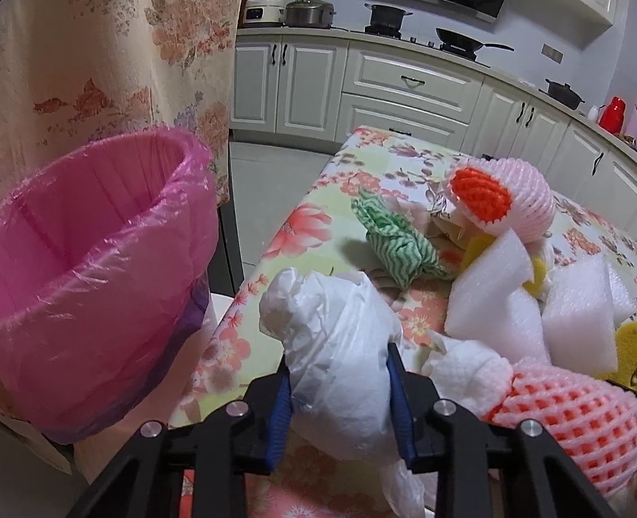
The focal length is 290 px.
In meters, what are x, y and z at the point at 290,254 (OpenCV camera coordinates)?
(-0.022, -0.004, 0.230)

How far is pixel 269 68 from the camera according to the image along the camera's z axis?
144.0 centimetres

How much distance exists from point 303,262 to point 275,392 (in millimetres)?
145

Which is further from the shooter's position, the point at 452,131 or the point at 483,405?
the point at 452,131

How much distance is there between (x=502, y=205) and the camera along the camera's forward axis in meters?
0.16

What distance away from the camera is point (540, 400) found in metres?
0.09

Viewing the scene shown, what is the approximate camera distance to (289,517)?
0.333ft

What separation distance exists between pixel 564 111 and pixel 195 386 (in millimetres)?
1920

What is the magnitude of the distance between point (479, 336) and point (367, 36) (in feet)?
5.27

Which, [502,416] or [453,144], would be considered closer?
[502,416]

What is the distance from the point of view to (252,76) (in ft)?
4.90

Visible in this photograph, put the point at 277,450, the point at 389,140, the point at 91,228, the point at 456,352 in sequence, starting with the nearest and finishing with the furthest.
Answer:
the point at 277,450
the point at 456,352
the point at 91,228
the point at 389,140

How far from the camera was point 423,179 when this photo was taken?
35.1 centimetres

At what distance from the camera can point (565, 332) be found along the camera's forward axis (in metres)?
0.14

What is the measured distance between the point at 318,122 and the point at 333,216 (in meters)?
1.55

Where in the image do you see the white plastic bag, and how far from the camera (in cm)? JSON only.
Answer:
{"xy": [337, 344], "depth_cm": 9.4}

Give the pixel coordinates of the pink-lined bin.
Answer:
(80,272)

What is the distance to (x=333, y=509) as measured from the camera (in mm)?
106

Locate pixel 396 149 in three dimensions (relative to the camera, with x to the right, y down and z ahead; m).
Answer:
(0.113, -0.166, 0.411)
